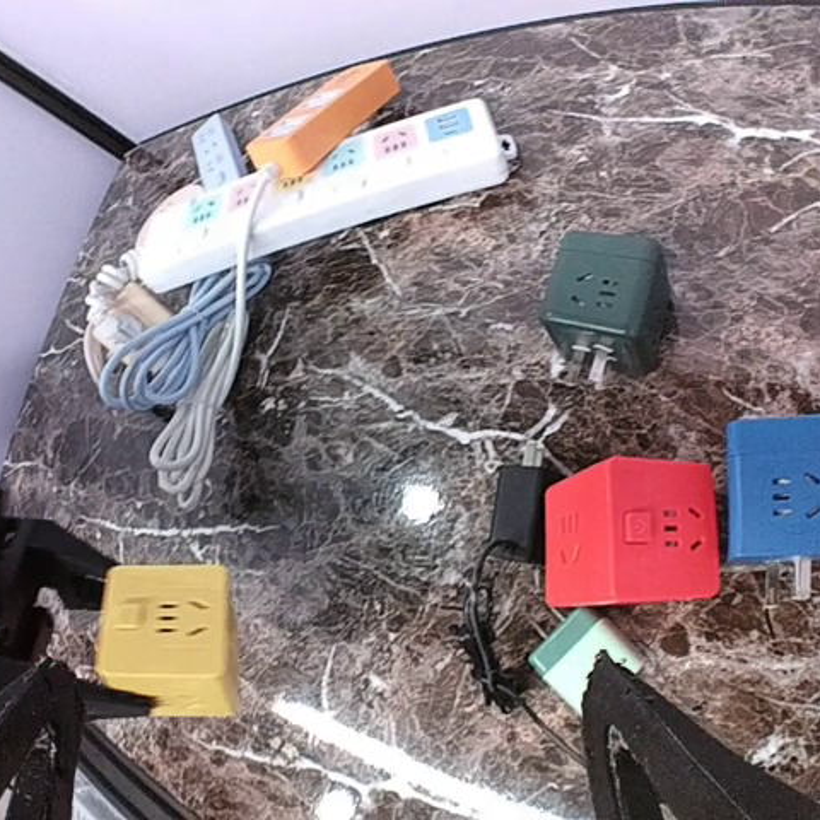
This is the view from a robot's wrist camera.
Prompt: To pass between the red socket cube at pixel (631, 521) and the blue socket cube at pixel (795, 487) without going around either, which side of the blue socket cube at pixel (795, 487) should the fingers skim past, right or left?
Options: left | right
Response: left

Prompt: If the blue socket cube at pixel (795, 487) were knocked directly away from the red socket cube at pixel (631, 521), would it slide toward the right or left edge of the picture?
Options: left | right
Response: right

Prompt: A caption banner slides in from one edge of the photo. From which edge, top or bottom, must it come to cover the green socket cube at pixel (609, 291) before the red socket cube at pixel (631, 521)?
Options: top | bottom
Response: top

